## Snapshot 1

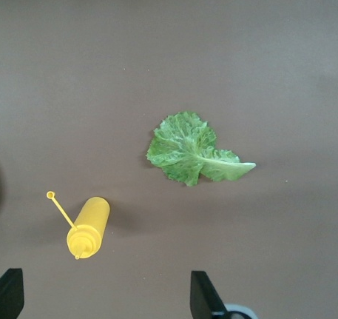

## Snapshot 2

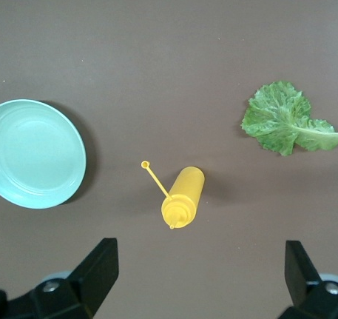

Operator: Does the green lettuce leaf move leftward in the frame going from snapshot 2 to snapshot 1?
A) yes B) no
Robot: A) yes
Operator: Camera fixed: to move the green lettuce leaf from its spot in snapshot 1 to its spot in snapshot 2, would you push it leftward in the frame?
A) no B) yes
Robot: A) no
